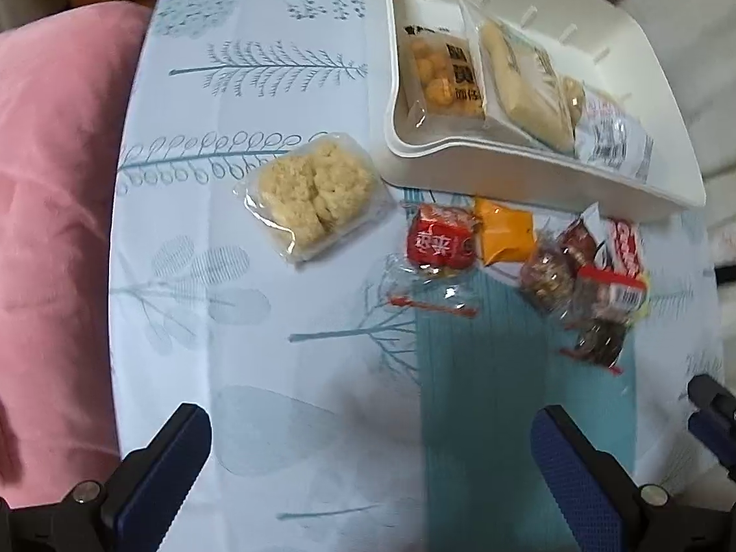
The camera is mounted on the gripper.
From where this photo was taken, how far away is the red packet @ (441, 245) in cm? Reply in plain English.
That's 25 centimeters.
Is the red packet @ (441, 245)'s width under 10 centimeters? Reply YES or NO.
YES
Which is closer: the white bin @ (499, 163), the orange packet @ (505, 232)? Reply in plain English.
Looks like the white bin.
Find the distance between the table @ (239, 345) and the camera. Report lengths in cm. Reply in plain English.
Depth: 24 centimeters.
